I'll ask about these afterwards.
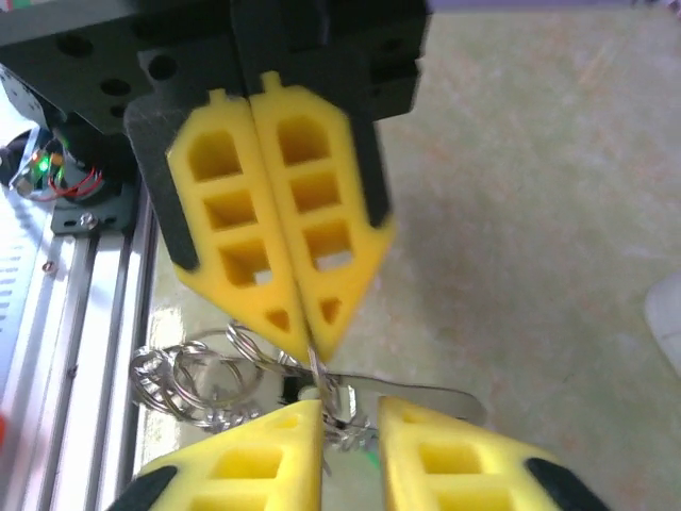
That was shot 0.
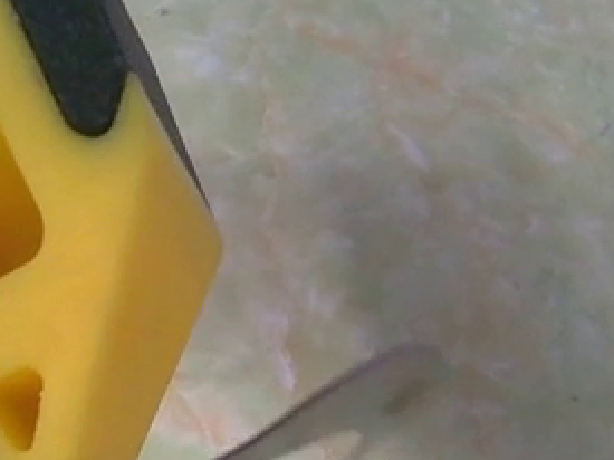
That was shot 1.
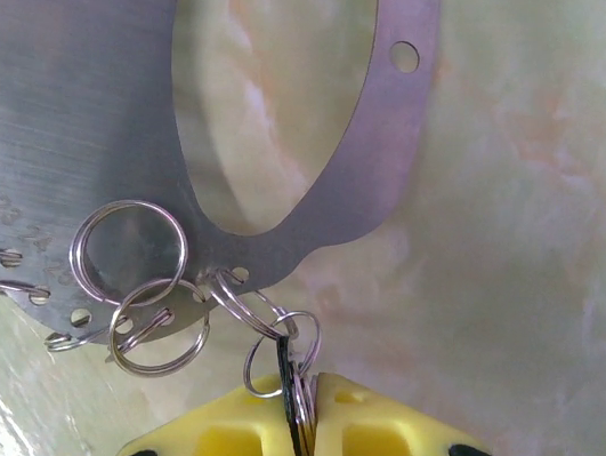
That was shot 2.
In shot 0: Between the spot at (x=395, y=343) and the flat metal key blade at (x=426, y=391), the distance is 0.044 m.
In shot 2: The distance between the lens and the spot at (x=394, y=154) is 0.140 m.
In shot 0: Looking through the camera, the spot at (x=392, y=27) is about 0.113 m away.
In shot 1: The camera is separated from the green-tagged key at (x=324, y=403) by 0.326 m.
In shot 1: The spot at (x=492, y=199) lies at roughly 0.387 m from the camera.
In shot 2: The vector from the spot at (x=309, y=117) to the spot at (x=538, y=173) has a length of 0.086 m.
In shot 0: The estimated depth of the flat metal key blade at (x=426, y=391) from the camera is 0.324 m.
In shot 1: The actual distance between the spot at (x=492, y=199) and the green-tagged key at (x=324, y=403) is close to 0.121 m.
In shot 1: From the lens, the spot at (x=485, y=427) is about 0.324 m away.
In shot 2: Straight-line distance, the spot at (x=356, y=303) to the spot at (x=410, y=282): 0.020 m.
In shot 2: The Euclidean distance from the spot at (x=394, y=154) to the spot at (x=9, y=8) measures 0.109 m.
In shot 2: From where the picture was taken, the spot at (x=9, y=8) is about 0.102 m away.
